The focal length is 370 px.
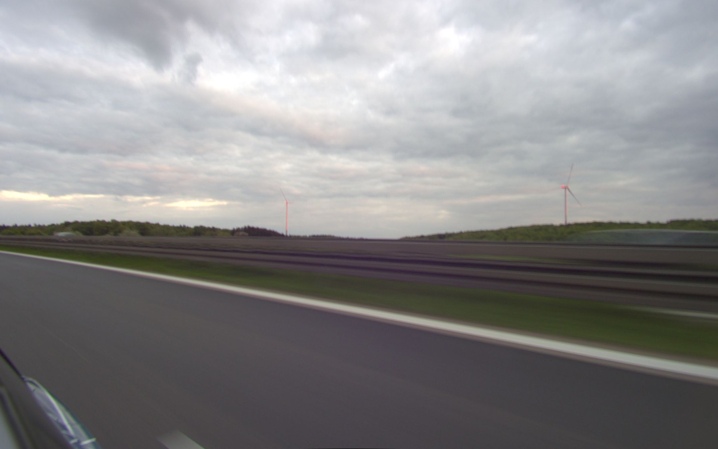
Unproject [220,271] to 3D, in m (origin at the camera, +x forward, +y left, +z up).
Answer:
(12.10, 4.31, -1.52)

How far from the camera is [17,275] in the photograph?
13.6 meters

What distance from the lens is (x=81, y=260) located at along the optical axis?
19.2 metres

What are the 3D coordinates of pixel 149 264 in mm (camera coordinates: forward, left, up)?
(14952, 8160, -1600)

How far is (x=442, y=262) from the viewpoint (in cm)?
872

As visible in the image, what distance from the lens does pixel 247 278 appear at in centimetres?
1041

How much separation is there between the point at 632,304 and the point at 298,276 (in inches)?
304

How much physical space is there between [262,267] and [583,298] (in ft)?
23.8

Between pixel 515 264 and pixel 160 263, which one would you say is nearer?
pixel 515 264

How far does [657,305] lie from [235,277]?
940 cm

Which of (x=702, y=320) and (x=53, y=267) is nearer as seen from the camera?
(x=702, y=320)

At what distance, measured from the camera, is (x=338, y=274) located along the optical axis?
7983 mm

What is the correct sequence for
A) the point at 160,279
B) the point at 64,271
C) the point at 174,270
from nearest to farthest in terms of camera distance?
the point at 160,279
the point at 174,270
the point at 64,271

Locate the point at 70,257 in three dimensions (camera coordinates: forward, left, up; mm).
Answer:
(21045, 15983, -1886)

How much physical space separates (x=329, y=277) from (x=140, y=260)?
1085 cm

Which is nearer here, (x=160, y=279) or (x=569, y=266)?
(x=569, y=266)

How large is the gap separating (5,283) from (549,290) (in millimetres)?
14470

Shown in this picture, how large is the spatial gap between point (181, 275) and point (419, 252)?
337 inches

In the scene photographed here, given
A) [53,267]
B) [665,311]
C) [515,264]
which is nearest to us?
[665,311]

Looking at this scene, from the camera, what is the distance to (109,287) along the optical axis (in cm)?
1009

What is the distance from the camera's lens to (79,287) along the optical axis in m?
10.1

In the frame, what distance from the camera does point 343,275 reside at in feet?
26.1

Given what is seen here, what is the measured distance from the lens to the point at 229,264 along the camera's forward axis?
1082 cm
